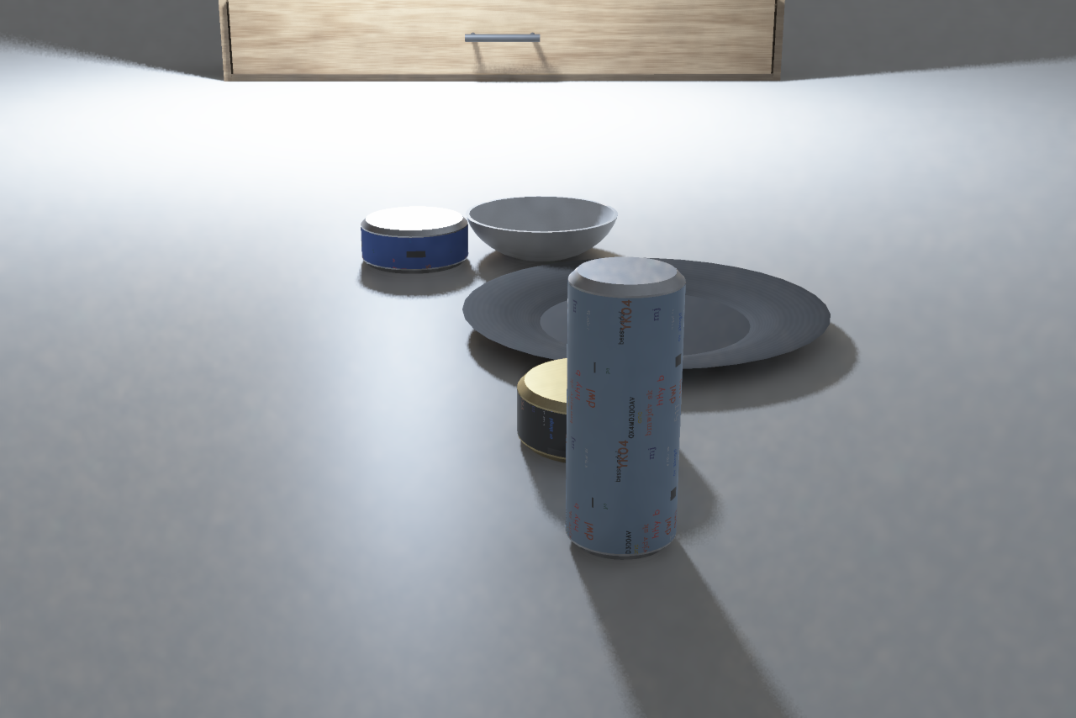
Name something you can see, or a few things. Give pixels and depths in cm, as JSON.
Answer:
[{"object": "bowl", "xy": [541, 219], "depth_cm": 122.1}]

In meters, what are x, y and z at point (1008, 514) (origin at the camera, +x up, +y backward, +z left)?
(-0.077, -0.721, -0.235)

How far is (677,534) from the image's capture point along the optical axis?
699mm

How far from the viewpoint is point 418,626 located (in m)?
0.616

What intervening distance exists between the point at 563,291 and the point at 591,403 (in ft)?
1.347

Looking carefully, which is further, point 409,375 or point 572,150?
point 572,150

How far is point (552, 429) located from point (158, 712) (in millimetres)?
283

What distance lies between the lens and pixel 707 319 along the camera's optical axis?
100.1cm

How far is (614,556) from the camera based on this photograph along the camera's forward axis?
0.671m

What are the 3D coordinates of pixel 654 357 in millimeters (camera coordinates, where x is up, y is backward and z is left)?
(1, -638, -52)

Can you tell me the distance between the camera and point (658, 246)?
1198 mm

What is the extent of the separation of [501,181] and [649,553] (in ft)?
2.653

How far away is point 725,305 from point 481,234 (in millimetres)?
218

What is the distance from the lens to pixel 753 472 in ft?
2.517

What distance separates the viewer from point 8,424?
32.66 inches

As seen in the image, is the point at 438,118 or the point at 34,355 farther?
the point at 438,118

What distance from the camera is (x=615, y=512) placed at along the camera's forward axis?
0.661 m
